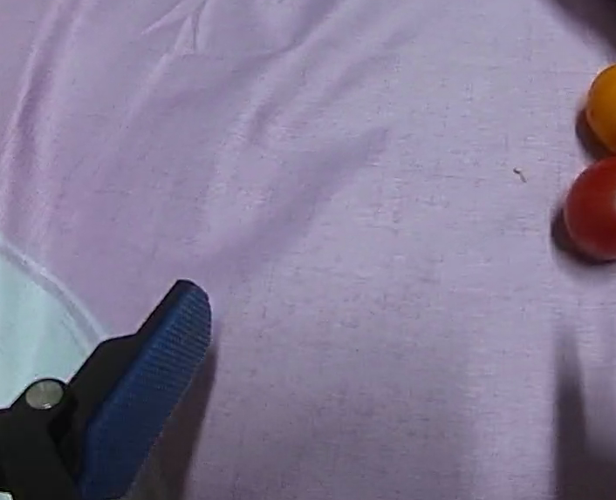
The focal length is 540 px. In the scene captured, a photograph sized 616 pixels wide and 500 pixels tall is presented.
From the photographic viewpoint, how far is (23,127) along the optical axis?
0.630 feet

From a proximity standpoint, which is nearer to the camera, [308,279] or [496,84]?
[308,279]

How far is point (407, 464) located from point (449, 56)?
0.14 meters

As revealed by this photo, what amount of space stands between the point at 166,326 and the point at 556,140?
0.14 meters

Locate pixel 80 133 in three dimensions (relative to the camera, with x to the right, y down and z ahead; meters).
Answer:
(-0.089, -0.040, 0.190)

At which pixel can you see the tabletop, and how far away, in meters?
[241, 105], 0.186 meters

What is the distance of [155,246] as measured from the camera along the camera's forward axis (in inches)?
6.55

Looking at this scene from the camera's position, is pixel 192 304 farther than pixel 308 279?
No

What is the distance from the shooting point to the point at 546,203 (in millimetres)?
158

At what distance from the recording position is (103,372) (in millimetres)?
90

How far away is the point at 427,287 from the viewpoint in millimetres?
151

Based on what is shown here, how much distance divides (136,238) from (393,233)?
82 millimetres

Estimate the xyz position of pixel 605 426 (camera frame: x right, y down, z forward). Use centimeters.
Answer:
(7.8, 5.3, 12.7)

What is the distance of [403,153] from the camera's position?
0.17 metres

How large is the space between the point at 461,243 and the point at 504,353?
0.04 m

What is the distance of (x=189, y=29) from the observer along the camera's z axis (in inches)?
8.20

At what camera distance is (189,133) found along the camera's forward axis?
0.18 meters

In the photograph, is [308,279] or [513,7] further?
[513,7]
